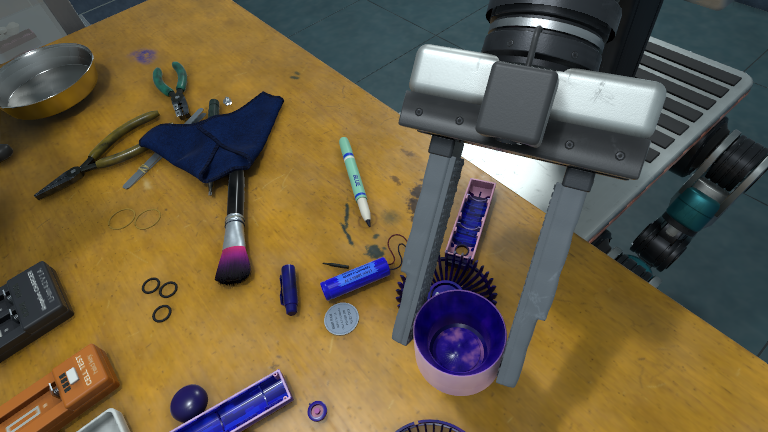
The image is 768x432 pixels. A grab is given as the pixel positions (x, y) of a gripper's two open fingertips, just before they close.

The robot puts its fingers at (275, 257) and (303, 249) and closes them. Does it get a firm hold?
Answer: No

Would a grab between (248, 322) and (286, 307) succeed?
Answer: No

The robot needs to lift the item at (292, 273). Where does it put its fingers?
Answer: [[274, 296], [309, 288]]

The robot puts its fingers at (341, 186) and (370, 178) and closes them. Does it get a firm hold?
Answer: Yes

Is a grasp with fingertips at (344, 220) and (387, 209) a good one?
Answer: No

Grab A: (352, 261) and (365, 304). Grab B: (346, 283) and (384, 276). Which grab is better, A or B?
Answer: A

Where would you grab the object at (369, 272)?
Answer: [[350, 267], [364, 299]]

